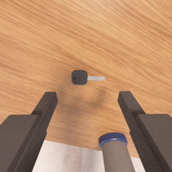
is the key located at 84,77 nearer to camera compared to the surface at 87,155 Yes.
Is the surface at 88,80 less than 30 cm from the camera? Yes.
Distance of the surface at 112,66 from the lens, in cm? Approximately 14 cm.
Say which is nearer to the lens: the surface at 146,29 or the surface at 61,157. The surface at 146,29.
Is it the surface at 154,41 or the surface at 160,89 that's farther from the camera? The surface at 160,89.
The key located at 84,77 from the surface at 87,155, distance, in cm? Approximately 49 cm.
